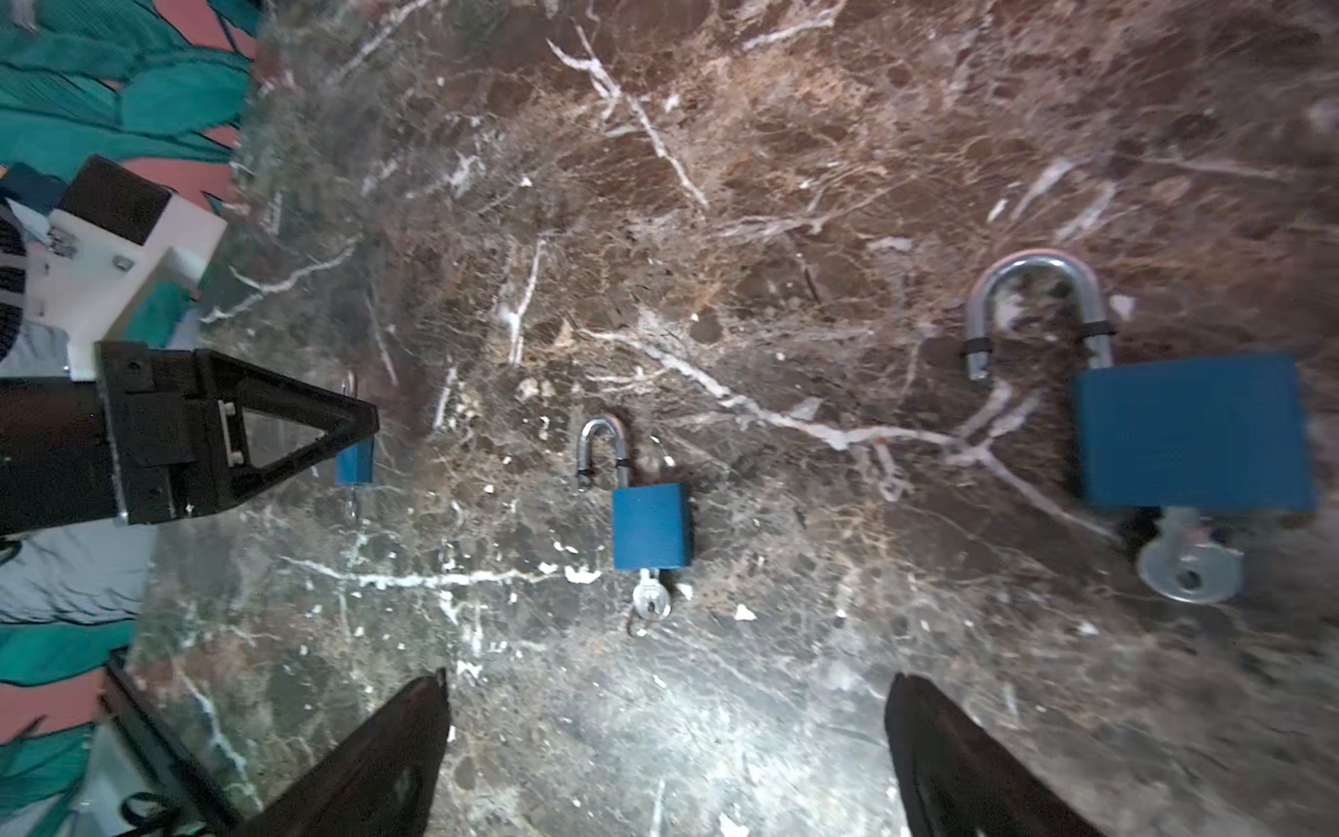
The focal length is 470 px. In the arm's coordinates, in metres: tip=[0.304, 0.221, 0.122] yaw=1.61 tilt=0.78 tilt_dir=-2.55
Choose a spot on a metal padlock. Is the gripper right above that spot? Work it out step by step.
Metal padlock: pixel (653, 533)
Spot straight below the gripper: (783, 612)
Offset right in the image ≈ -0.053 m
Offset up in the image ≈ 0.029 m
Image right, in the arm's axes = (cos(yaw), sin(yaw)) = (cos(1.61), sin(1.61)) = (-0.039, 0.999)
Image up, in the arm's axes = (-sin(yaw), cos(yaw)) = (-0.999, -0.039)
Move = offset right × image right + offset up × image up = -0.053 × (-0.039, 0.999) + 0.029 × (-0.999, -0.039) = (-0.027, -0.054) m
Target = tip + move = (0.304, 0.221) + (-0.027, -0.054) = (0.277, 0.167) m
Distance to move = √((-0.027)² + (-0.054)²) = 0.060 m
Lined up (within 0.02 m)? 0.060 ≥ 0.02, so no
